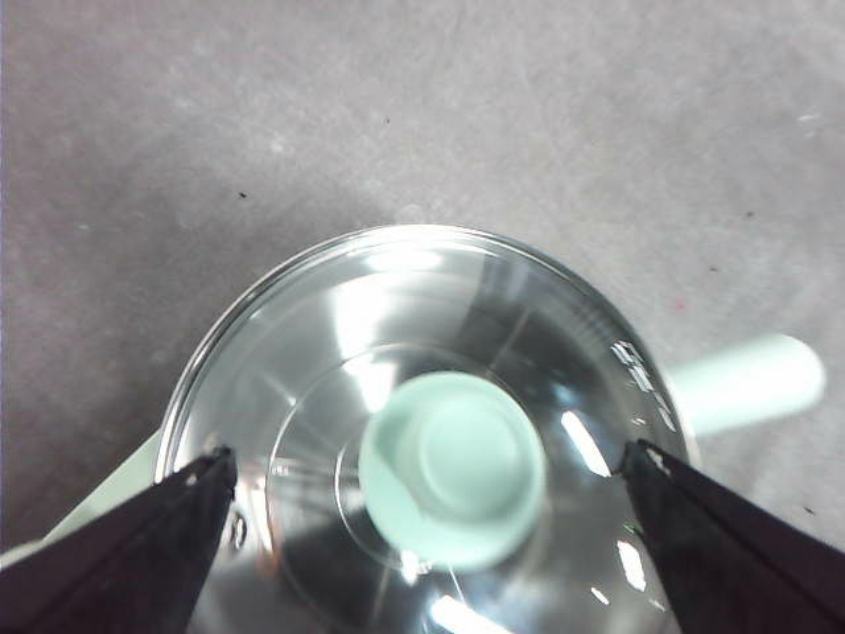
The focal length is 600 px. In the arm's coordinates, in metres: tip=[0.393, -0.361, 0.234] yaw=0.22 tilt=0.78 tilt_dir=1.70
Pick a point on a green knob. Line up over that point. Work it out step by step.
Green knob: at (456, 465)
Spot straight below the gripper: (432, 472)
Offset right in the image ≈ 0.006 m
Offset up in the image ≈ 0.002 m
Image right, in the arm's axes = (cos(yaw), sin(yaw)) = (cos(0.22), sin(0.22)) = (0.976, 0.218)
Image up, in the arm's axes = (-sin(yaw), cos(yaw)) = (-0.218, 0.976)
Move = offset right × image right + offset up × image up = 0.006 × (0.976, 0.218) + 0.002 × (-0.218, 0.976) = (0.005, 0.003) m
New position = tip + move = (0.393, -0.361) + (0.005, 0.003) = (0.398, -0.358) m
Distance to move = √(0.005² + 0.003²) = 0.006 m
Lined up to begin with (within 0.02 m)? 0.006 < 0.02, so yes
